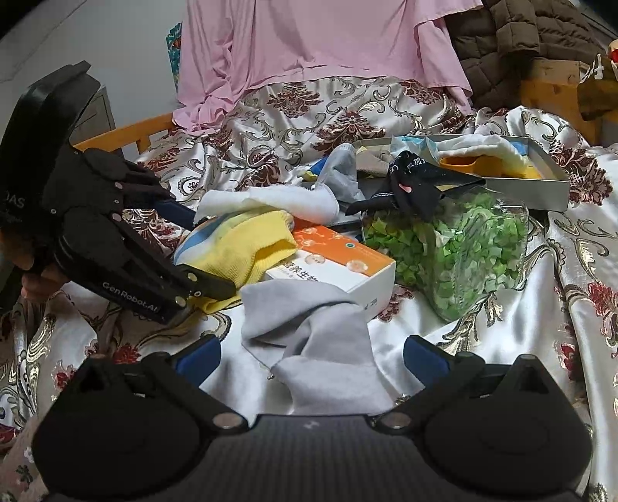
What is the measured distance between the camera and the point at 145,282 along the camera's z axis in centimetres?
13.3

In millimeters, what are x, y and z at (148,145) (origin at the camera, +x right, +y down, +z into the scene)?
(-504, -378, 720)

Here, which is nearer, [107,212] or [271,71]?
[107,212]

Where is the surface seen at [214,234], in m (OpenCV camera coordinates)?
(-0.079, -0.027, 0.219)

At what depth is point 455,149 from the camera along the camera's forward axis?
1.023 ft

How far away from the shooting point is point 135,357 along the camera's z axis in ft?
0.524

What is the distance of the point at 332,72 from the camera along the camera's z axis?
2.390 feet

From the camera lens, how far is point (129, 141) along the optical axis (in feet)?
2.066

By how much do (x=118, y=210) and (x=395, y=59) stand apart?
1.095 m

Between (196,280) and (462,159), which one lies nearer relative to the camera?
(196,280)

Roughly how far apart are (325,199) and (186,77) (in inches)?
46.90

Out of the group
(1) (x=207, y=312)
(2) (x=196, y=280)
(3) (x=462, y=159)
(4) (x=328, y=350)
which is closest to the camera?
(4) (x=328, y=350)

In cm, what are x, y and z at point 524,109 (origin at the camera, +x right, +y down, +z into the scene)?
(44.1, -32.9, 40.3)

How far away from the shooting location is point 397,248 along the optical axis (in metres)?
0.219

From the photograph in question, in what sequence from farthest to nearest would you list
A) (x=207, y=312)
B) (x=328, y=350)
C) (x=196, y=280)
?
(x=207, y=312) > (x=196, y=280) > (x=328, y=350)

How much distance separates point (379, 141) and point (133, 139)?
2.197 feet

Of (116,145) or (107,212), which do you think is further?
(116,145)

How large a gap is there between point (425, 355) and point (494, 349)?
0.079m

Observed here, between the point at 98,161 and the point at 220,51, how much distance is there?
115.5cm

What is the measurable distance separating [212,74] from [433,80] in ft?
2.922

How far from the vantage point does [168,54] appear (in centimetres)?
97.0

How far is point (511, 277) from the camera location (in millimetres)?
191

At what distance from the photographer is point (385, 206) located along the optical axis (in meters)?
0.213
